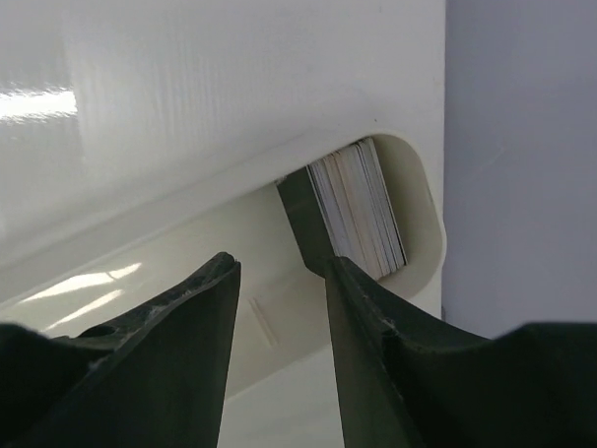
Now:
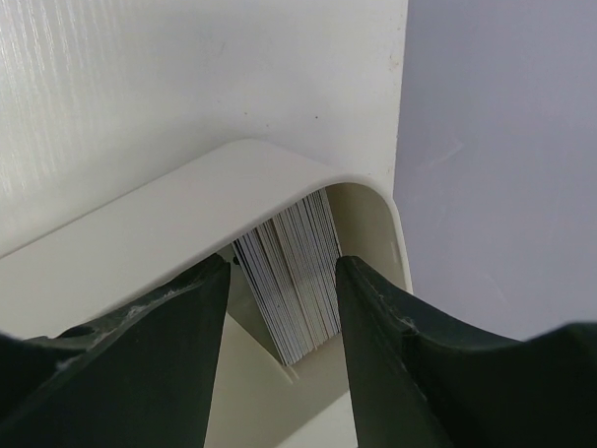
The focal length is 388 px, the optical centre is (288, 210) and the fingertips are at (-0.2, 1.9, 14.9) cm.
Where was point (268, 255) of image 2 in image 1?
[334, 189]
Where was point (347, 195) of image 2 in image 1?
[389, 152]
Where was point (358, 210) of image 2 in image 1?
[398, 164]
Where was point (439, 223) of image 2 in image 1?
[487, 214]
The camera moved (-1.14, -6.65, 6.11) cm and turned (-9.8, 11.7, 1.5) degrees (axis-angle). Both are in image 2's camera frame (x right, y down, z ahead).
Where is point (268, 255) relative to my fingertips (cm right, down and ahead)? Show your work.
Same point in image 1: (334, 189)
Lens distortion: small
Without the rotation = (334, 189) rotated by (9.8, -11.7, -1.5) degrees = (253, 121)
Disparity in y = 121 - 255 = -134 px
Pixels from centre = 121 - 210 = -89 px
Depth = (focal length * move down - pixels from centre * move ahead) / disparity = (388 * (-6.65) - (-89) * 6.11) / (-134) = (-2580.2 - (-543.79)) / (-134) = -2036.41 / (-134) = 15.2 cm
Right of the camera = (x - centre x) * depth / focal length = (268 - 288) * 15.2 / 388 = -0.8 cm
Down from the camera = (y - centre y) * depth / focal length = (255 - 210) * 15.2 / 388 = 1.8 cm
From the fingertips = (right, down, depth) - fingertips = (-0.8, 1.8, 15.2) - (-0.2, 1.9, 14.9) = (-0.6, -0.1, 0.3) cm
Between the fingers? yes
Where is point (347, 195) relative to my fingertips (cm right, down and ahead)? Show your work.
Same point in image 1: (389, 152)
Lens distortion: small
Without the rotation = (389, 152) rotated by (9.8, -11.7, -1.5) degrees = (307, 83)
Disparity in y = 83 - 195 = -112 px
Pixels from centre = 83 - 210 = -127 px
Depth = (focal length * move down - pixels from centre * move ahead) / disparity = (388 * (-6.65) - (-127) * 6.11) / (-112) = (-2580.2 - (-775.97)) / (-112) = -1804.23 / (-112) = 16.1 cm
Right of the camera = (x - centre x) * depth / focal length = (347 - 288) * 16.1 / 388 = 2.4 cm
Down from the camera = (y - centre y) * depth / focal length = (195 - 210) * 16.1 / 388 = -0.6 cm
From the fingertips = (right, down, depth) - fingertips = (2.4, -0.6, 16.1) - (-0.2, 1.9, 14.9) = (2.6, -2.5, 1.2) cm
Between the fingers? no
